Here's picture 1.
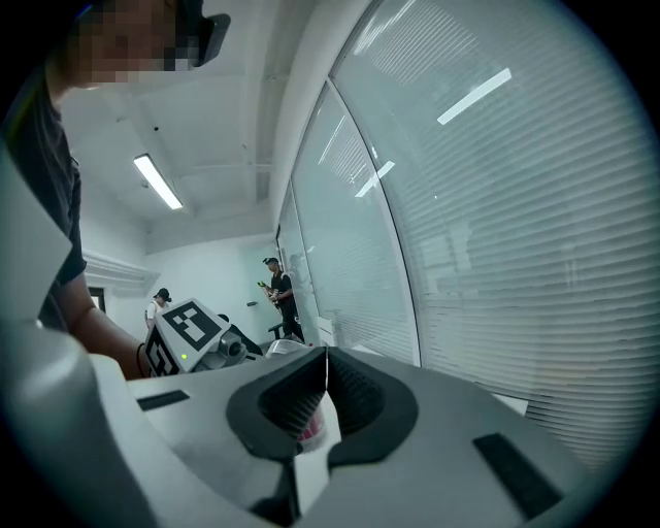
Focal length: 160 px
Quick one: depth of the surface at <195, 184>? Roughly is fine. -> 2.1 m
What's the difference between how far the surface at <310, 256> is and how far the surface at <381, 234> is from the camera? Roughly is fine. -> 0.8 m
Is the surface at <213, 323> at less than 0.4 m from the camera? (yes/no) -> yes
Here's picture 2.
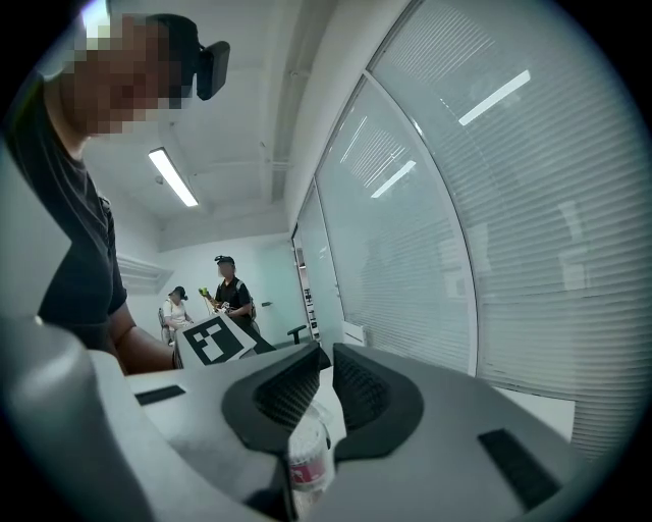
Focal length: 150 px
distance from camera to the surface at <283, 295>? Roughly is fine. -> 3.0 m
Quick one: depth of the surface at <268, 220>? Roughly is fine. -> 3.2 m
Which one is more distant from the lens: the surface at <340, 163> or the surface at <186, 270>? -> the surface at <186, 270>
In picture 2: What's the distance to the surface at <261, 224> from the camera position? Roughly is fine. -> 3.1 m
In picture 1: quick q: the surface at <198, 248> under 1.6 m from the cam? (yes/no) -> no
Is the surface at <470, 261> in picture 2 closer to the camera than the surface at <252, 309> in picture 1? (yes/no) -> yes
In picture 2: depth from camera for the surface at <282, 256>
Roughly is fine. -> 3.2 m
